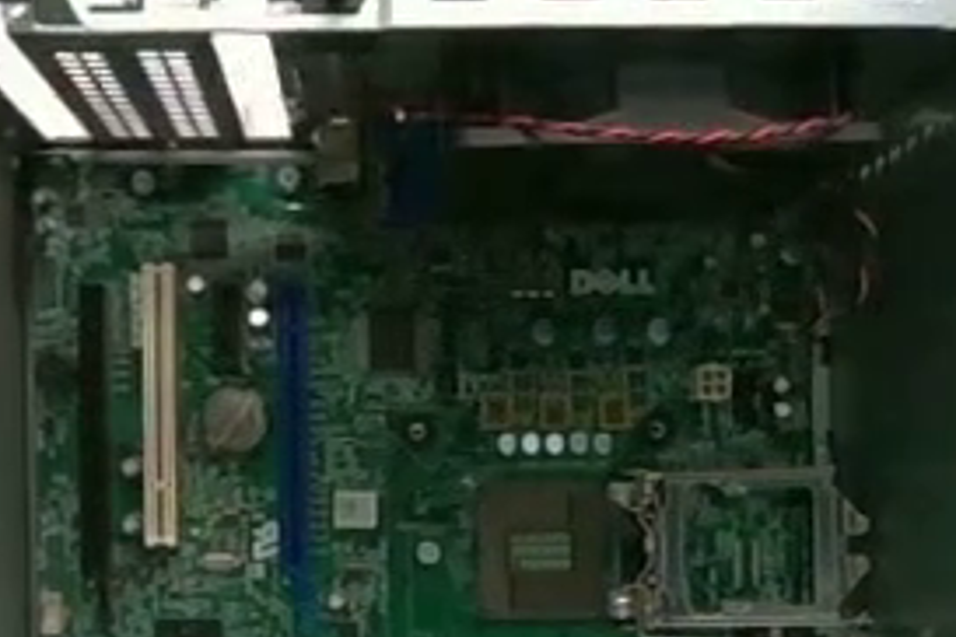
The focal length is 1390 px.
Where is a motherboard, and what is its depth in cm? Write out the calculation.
Pixel: (372, 467)
Edges: (38, 545), (840, 551)
Span in pixels = sqrt((840 - 38)^2 + (551 - 545)^2) = 802 px
Real span ≈ 24.3 cm
Distance = focal length * real span / span in pixels = 1390 * 24.3 / 802 = 42.1 cm
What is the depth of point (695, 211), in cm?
42.8
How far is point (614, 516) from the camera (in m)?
0.431
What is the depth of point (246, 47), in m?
0.331
